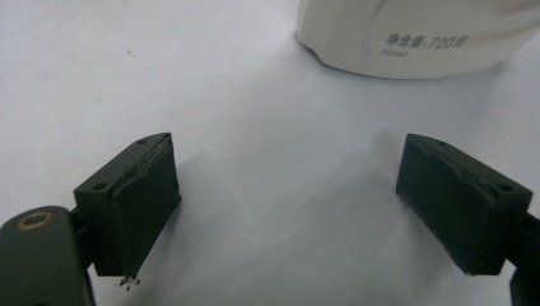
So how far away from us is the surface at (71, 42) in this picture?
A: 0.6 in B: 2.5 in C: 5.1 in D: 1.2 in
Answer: C
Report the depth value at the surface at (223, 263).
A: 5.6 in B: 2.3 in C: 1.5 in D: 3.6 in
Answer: D
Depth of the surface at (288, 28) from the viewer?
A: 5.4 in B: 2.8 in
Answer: A
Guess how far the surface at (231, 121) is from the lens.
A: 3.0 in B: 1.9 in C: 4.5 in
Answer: C
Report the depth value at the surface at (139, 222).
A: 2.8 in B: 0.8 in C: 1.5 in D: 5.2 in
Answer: A
